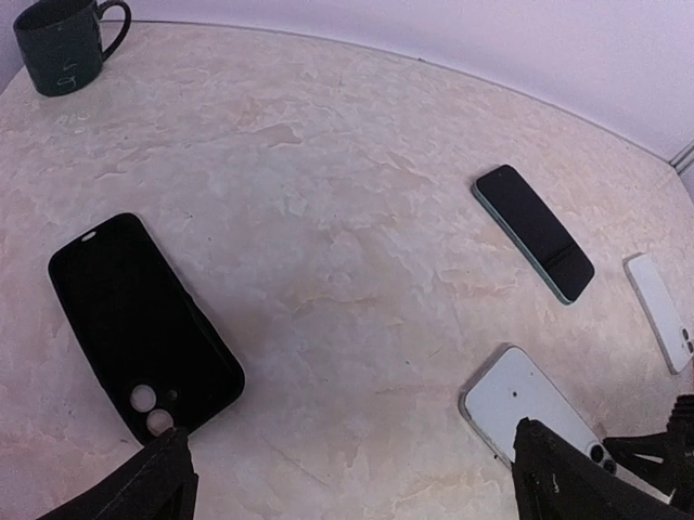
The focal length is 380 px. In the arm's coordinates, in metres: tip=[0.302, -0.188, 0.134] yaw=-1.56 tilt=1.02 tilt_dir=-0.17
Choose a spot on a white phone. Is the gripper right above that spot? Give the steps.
White phone: at (642, 271)
Spot straight below the gripper: (294, 459)
Offset right in the picture ≈ 0.391 m
Offset up in the picture ≈ 0.161 m
Picture right, in the arm's axes = (cos(yaw), sin(yaw)) = (cos(-1.56), sin(-1.56)) = (0.011, -1.000)
Picture up, in the arm's axes = (-sin(yaw), cos(yaw)) = (1.000, 0.011)
Move = offset right × picture right + offset up × picture up = 0.391 × (0.011, -1.000) + 0.161 × (1.000, 0.011) = (0.165, -0.389) m
New position = tip + move = (0.302, -0.188) + (0.165, -0.389) = (0.467, -0.577) m
Length of the move = √(0.165² + (-0.389)²) = 0.423 m
Lined up (within 0.02 m)? 0.423 ≥ 0.02, so no
